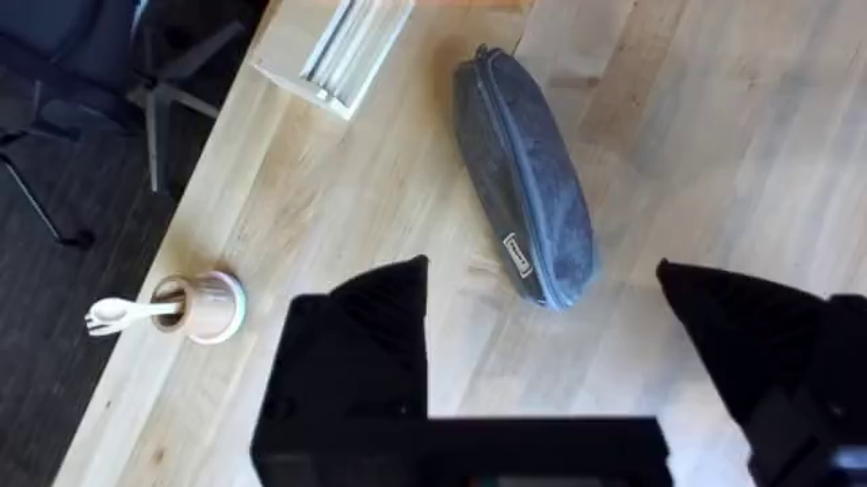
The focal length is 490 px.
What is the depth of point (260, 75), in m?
0.59
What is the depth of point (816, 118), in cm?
41.0
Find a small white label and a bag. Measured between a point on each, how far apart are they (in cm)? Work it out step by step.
Small white label: pixel (524, 269), depth ~ 41.0 cm
Bag: pixel (510, 141), depth ~ 38.6 cm
Offset in the image plane ~ 10.3 cm
Depth offset = 41.0 - 38.6 = 2.4 cm
Total distance = sqrt(offset in the image plane**2 + depth offset**2) = sqrt(10.3**2 + 2.4**2) = 10.6 cm
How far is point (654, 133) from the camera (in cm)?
44.6
